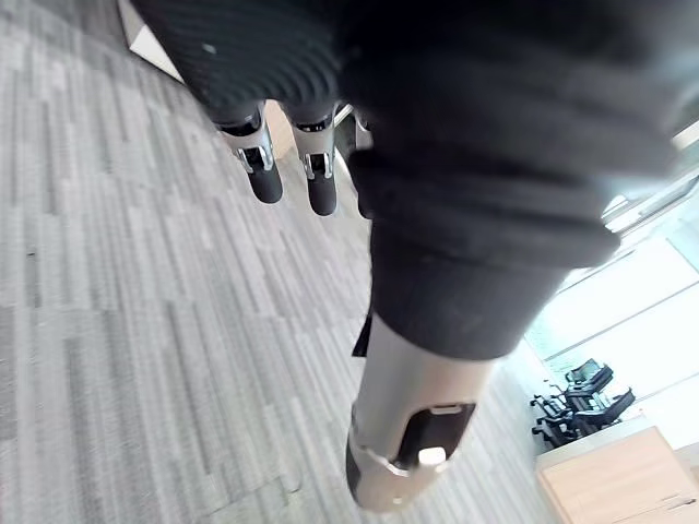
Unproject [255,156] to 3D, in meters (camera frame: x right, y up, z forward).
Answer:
(-0.051, 0.055, 0.160)

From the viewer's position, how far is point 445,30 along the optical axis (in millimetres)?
38

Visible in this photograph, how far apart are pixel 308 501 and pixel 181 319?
54.0 cm

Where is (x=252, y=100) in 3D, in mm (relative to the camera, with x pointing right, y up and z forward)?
(-22, 34, 67)

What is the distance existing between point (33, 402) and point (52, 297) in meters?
0.20

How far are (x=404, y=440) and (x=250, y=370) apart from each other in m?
0.89

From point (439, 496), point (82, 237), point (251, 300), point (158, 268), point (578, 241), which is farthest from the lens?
point (439, 496)

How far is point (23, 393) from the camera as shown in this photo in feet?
1.67

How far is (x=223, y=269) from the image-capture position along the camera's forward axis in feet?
3.39

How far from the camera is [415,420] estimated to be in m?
0.08

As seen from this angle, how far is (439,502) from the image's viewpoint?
1210 millimetres

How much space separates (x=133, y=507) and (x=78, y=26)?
150.3 centimetres

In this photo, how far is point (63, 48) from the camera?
101.6 centimetres

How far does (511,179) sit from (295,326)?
1.16 metres

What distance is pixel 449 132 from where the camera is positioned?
0.04 meters

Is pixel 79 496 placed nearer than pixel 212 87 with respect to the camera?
No

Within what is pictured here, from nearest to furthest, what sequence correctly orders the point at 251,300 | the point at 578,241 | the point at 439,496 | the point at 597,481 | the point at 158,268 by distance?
the point at 578,241 < the point at 158,268 < the point at 251,300 < the point at 439,496 < the point at 597,481

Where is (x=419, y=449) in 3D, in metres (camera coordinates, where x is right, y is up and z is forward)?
(0.015, -0.045, 0.084)

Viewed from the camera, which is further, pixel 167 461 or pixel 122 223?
pixel 122 223

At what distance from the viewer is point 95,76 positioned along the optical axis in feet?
3.50

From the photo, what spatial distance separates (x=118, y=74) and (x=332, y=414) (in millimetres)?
1387

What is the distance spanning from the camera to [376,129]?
4.9 cm

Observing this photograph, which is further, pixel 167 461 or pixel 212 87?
pixel 167 461
